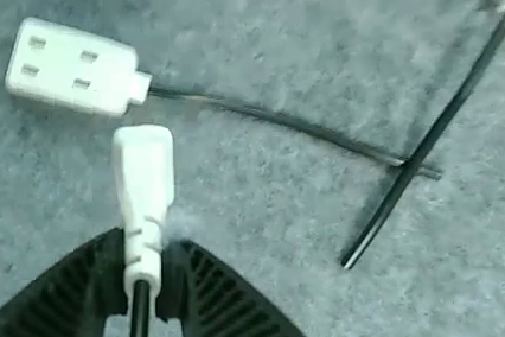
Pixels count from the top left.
### How long is the plug at (66, 67) physically, in mm? Format: JSON
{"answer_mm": 56}

### How wide does the hand have to open to take the plug at (66, 67), in mm? Format: JSON
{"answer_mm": 31}

